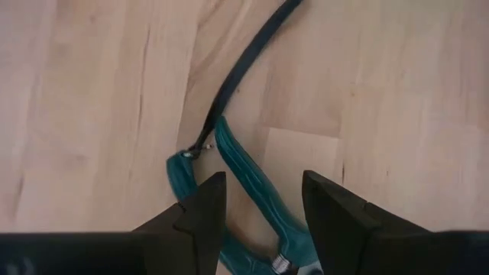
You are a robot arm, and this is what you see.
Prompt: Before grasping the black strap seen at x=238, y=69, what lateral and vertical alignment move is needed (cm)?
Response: left by 1.3 centimeters and up by 4.3 centimeters

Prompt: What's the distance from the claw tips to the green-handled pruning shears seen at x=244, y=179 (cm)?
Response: 2.6 centimeters

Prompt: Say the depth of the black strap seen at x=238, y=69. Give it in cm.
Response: 14.2 centimeters

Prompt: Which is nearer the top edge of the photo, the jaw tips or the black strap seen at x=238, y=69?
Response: the black strap seen at x=238, y=69

